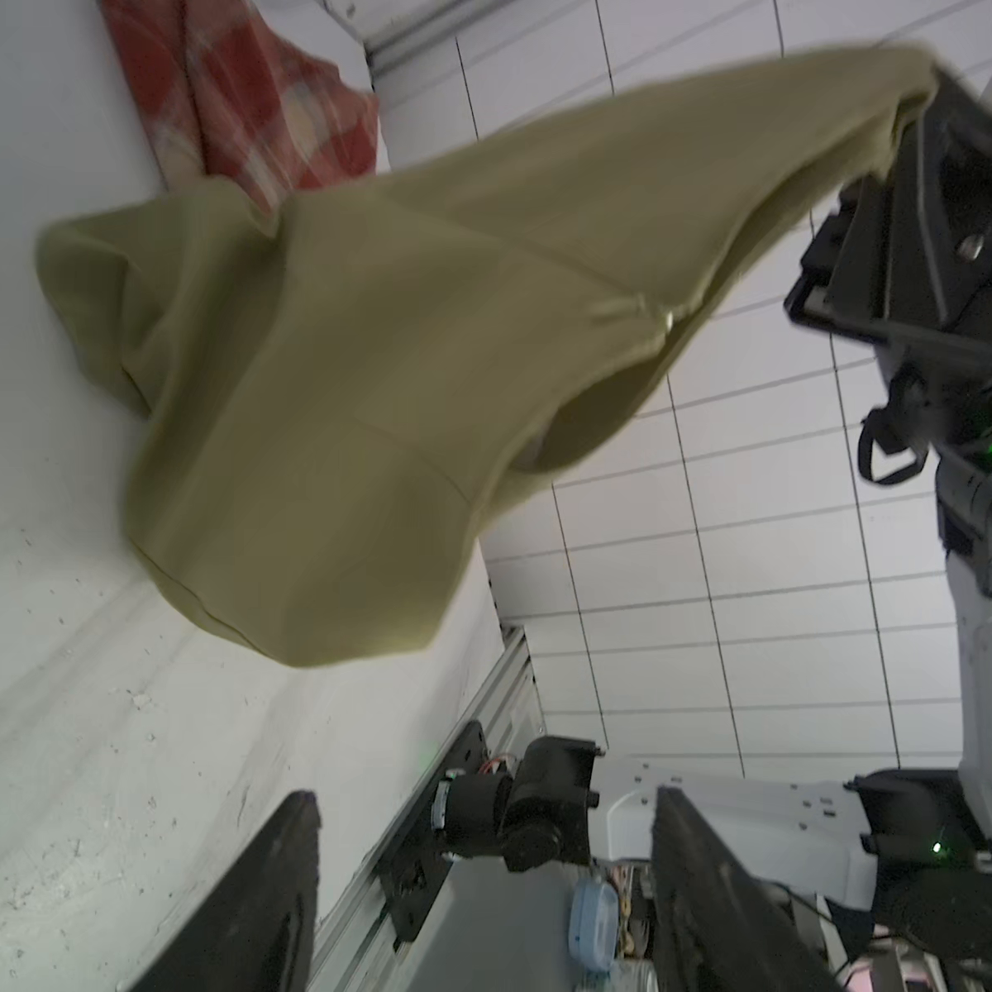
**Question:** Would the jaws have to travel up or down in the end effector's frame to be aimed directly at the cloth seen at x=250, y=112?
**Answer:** It's up in the gripper's frame.

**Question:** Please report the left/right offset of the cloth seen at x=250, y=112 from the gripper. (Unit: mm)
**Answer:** Just about 150mm to the left.

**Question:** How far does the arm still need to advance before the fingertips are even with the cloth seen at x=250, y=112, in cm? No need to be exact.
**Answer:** 39cm more.

